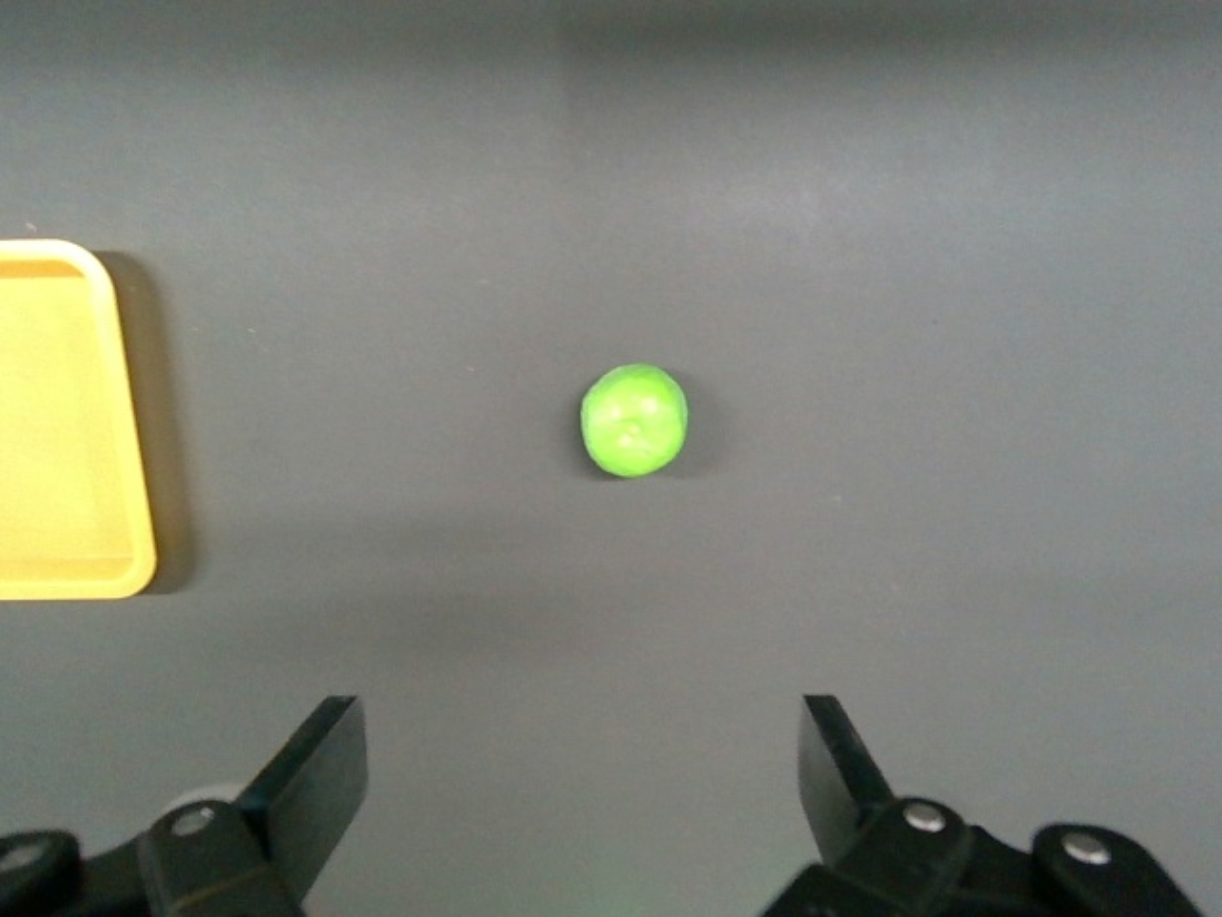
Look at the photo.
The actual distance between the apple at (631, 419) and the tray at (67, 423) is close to 438 mm.
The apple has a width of 71 mm.
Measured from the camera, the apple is 474 mm away.
